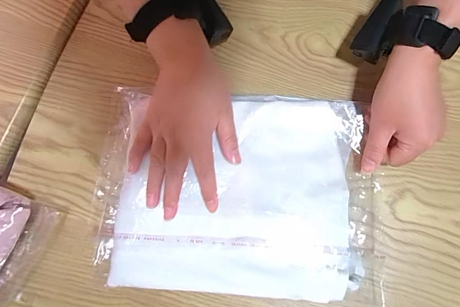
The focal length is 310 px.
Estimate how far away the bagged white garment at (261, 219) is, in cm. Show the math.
Endpoints: (97, 195), (373, 195)
Physical size: about 28.9 cm
Size in pixels = 373 - 97 = 276 px
Distance = focal length * physical size / size in pixels = 310 * 28.9 / 276 = 32.5 cm
